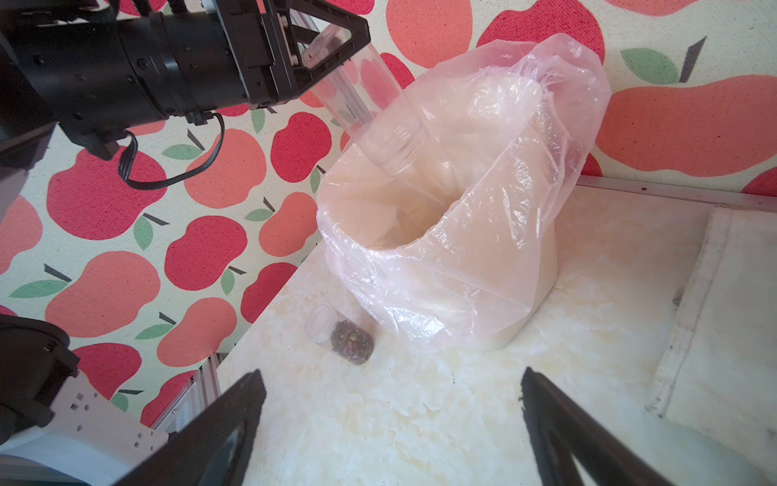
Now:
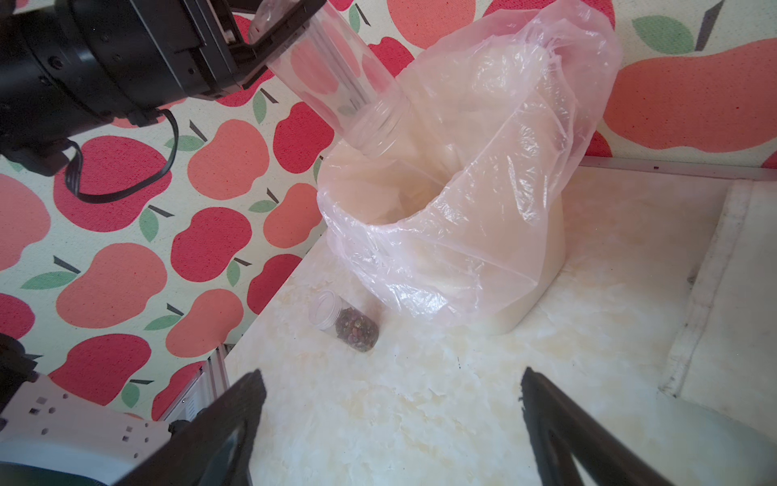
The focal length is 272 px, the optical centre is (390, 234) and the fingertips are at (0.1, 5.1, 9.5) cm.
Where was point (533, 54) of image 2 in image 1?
[527, 87]
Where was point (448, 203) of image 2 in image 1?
[445, 232]
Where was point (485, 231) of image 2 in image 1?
[481, 259]
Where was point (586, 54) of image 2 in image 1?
[577, 89]
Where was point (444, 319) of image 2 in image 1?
[441, 341]
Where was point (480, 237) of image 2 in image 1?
[476, 265]
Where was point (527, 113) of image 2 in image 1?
[522, 147]
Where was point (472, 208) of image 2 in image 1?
[468, 237]
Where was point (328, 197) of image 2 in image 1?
[328, 218]
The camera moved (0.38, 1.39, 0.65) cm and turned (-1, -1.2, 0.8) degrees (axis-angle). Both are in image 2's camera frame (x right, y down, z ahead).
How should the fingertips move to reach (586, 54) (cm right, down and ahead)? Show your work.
In image 1: (577, 89)
Lens distortion: small
With the camera's turn undone = (577, 89) rotated by (1, 1.2, -0.8) degrees = (585, 78)
Parallax in y = 78 - 54 = 24 px
Pixels from centre = 78 - 234 = -156 px
Depth = (focal length · move down - pixels from centre · move ahead) / parallax = (272 · 1.39 - (-156) · 0.65) / 24 = (378.08 - (-101.4)) / 24 = 479.48 / 24 = 20.0 cm
Right of the camera ≈ 14.4 cm
Down from the camera ≈ -12.4 cm
From the fingertips = (right, down, depth) - fingertips = (14.4, -12.4, 20.0) - (0.1, 5.1, 9.5) = (14.3, -17.5, 10.5) cm
Between the fingers? no
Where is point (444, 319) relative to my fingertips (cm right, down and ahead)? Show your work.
In image 1: (441, 341)
Lens distortion: small, but non-square pixels can throw off triangulation
Depth ≈ 20.3 cm
Right of the camera ≈ 4.1 cm
Down from the camera ≈ 5.9 cm
From the fingertips = (right, down, depth) - fingertips = (4.1, 5.9, 20.3) - (0.1, 5.1, 9.5) = (4.0, 0.8, 10.8) cm
Between the fingers? no
